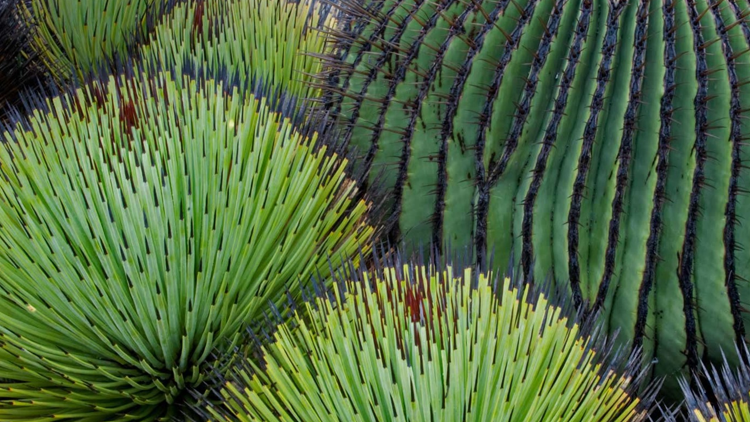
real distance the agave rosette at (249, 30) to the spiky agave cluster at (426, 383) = 834 millimetres
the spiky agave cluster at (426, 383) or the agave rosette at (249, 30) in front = the spiky agave cluster
